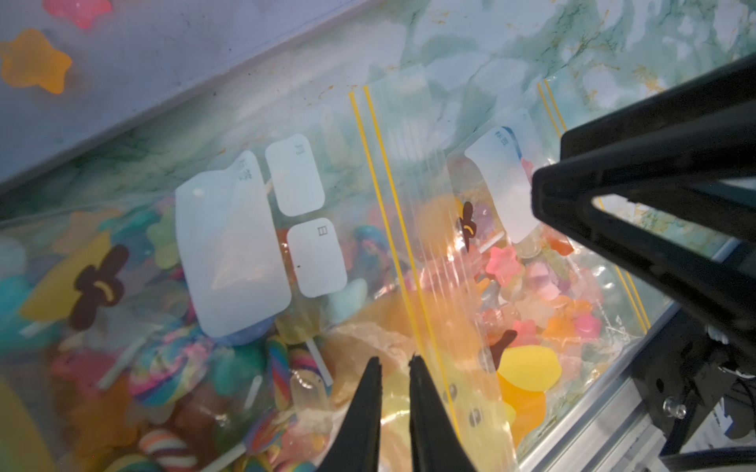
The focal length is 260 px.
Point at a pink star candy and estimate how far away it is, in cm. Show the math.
Location: (502, 266)
Edges: (491, 274), (515, 250)
Span in the image = sqrt((515 - 491)^2 + (274 - 250)^2) = 34 px
True span: about 1.9 cm
Distance = focal length * true span / span in the image = 260 * 1.9 / 34 = 14.5 cm
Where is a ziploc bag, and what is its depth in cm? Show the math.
Location: (560, 315)
Edges: (499, 110), (583, 391)
Span in the image = sqrt((583 - 499)^2 + (391 - 110)^2) = 293 px
True span: about 18.8 cm
Distance = focal length * true span / span in the image = 260 * 18.8 / 293 = 16.7 cm
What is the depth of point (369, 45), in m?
0.146
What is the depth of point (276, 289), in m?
0.101
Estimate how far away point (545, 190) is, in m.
0.079
